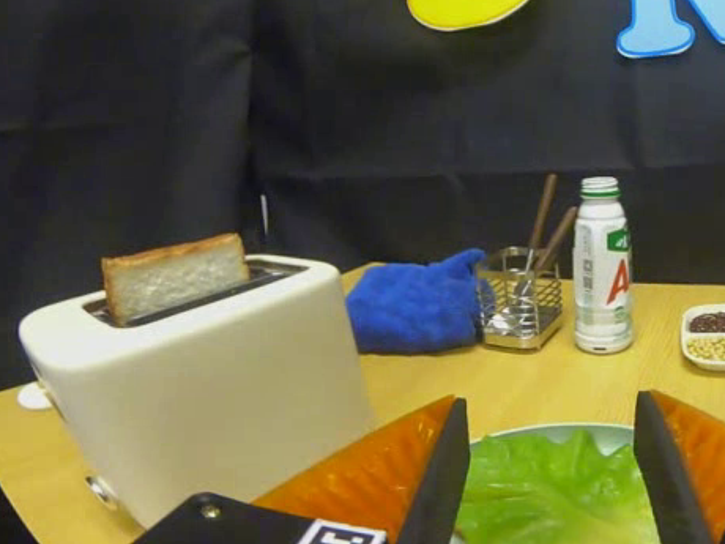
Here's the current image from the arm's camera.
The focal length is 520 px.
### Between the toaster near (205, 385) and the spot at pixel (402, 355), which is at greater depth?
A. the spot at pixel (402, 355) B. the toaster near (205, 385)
A

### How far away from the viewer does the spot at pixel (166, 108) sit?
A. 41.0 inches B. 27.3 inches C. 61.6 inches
A

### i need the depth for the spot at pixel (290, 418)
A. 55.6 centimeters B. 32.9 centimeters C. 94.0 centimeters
B

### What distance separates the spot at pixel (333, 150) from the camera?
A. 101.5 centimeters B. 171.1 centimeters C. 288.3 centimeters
A

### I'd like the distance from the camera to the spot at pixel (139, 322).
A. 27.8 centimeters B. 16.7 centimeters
A

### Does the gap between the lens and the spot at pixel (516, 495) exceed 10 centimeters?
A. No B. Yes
B

